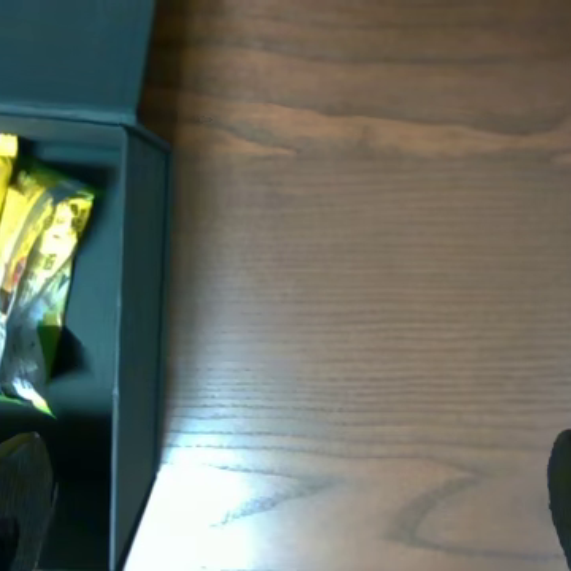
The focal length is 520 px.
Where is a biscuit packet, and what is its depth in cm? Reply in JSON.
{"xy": [48, 203], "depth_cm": 23.1}
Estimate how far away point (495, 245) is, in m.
0.278
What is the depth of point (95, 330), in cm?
26.8
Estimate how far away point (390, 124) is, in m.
0.264
